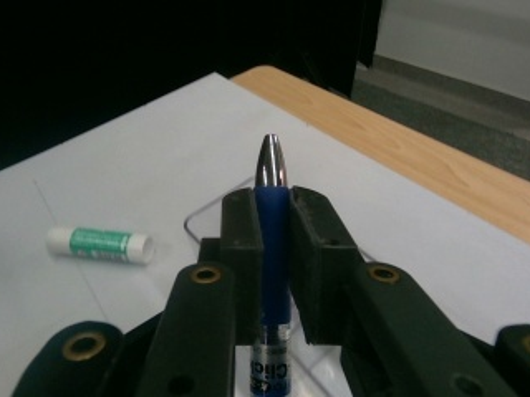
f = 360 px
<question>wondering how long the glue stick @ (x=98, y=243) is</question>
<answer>9.8 centimetres</answer>
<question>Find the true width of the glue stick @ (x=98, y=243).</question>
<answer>2.5 centimetres</answer>
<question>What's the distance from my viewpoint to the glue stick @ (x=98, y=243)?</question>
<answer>31.4 centimetres</answer>
